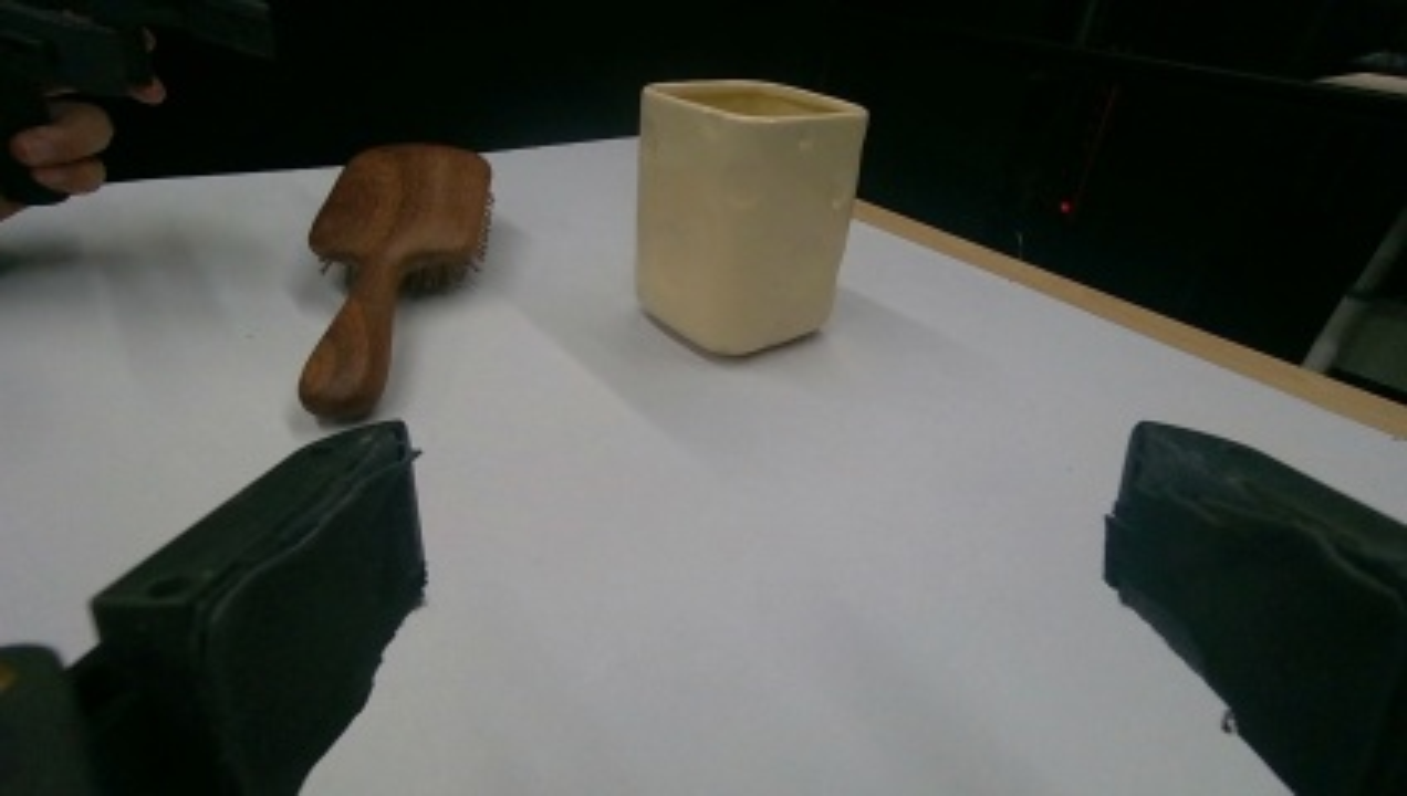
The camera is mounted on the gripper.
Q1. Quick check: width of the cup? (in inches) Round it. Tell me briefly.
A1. A grasp on the cup requires a jaw opening of about 4 inches.

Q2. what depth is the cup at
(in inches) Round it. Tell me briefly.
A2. The distance from the camera to the cup is 12 inches.

